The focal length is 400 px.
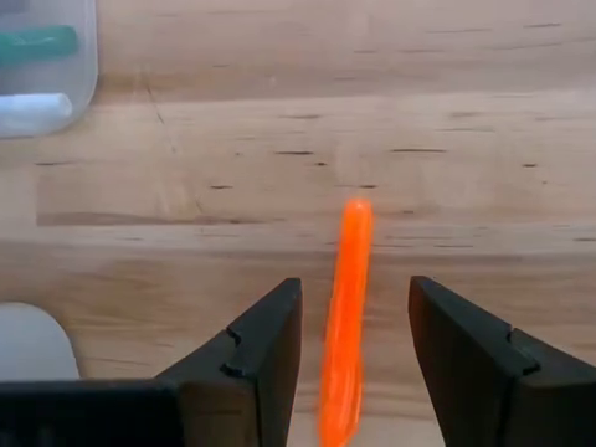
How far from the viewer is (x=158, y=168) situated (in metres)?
0.163

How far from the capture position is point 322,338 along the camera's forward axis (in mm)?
154

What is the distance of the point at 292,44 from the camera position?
0.156 metres

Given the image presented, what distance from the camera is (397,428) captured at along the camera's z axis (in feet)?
0.498

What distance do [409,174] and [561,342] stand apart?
3.39 inches

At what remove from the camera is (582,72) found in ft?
0.480

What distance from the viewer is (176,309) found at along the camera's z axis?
161mm

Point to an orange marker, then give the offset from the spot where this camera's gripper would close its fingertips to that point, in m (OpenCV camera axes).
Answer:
[347, 317], offset (0.000, 0.014, 0.033)

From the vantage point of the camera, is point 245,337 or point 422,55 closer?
point 245,337

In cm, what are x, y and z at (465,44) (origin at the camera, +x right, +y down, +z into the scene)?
(6.4, -6.9, 15.1)

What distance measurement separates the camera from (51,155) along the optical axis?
167 mm

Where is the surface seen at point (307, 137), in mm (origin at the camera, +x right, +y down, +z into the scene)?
(4, -33, 157)

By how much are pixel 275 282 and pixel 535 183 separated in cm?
10.7

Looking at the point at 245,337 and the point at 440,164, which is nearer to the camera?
the point at 245,337

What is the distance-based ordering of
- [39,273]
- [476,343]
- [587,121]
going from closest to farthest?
1. [476,343]
2. [587,121]
3. [39,273]

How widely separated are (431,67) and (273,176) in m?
0.074

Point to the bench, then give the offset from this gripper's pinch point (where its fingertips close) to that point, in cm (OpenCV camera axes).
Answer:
(513, 149), offset (6.5, -4.7, 4.0)

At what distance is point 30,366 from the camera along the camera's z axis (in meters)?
0.153

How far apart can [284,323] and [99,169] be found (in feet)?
0.404
